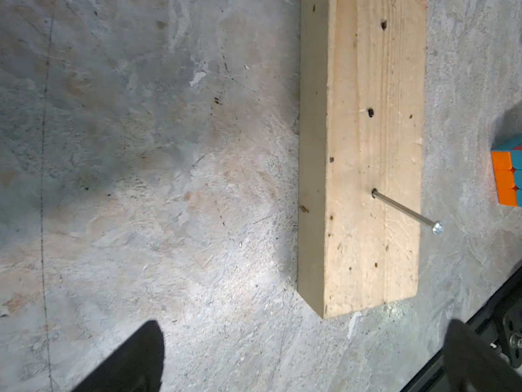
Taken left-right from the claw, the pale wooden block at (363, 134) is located 4 centimetres right.
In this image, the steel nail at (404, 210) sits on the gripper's right.
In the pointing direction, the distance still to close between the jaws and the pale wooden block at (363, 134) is 11 centimetres.
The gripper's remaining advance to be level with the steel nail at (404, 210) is 8 centimetres.
